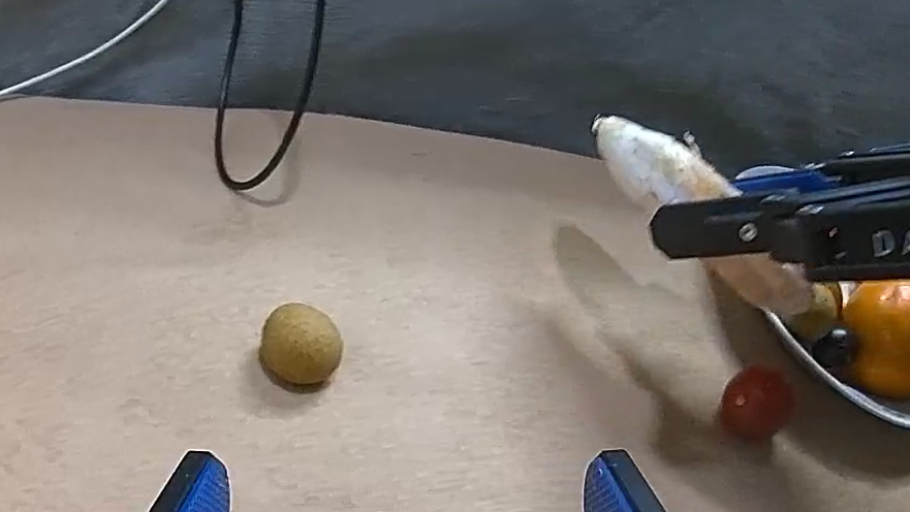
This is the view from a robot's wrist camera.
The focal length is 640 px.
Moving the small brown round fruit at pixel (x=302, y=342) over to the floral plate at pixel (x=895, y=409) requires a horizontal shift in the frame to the right.
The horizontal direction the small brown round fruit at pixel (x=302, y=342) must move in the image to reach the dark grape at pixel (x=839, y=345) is right.
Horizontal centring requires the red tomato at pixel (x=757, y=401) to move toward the left.
